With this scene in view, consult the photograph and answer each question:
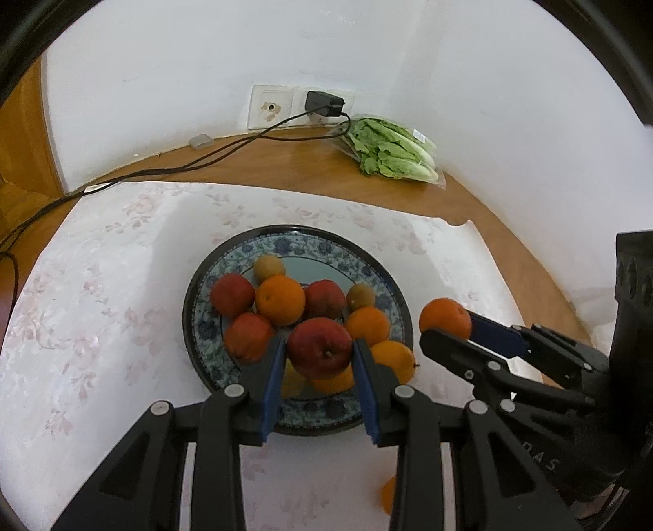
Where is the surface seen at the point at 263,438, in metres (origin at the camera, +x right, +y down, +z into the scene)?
(-0.016, 0.049, 0.066)

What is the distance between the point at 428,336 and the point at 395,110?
686 millimetres

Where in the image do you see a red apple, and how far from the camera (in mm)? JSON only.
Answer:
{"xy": [319, 346], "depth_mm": 108}

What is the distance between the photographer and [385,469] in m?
0.138

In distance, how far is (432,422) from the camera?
61 mm

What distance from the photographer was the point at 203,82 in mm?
266

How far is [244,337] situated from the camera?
0.143m

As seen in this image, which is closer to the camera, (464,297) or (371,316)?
(371,316)

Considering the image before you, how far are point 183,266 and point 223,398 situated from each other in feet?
0.518

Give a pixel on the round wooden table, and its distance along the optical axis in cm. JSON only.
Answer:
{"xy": [286, 163], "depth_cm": 34.9}

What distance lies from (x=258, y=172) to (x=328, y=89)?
29.8cm

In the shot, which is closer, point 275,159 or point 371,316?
point 371,316

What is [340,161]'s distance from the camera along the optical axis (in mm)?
396

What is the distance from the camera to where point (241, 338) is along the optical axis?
143 mm

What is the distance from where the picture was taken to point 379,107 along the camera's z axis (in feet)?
1.840

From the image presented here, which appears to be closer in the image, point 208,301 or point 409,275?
point 208,301

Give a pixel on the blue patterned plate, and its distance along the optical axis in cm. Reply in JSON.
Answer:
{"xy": [327, 248], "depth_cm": 23.5}

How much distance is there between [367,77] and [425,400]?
659 mm

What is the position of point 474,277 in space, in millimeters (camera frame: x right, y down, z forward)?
(212, -4, 289)

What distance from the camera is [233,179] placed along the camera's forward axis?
298mm

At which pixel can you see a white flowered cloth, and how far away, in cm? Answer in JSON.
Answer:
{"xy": [102, 327], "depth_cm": 14.1}
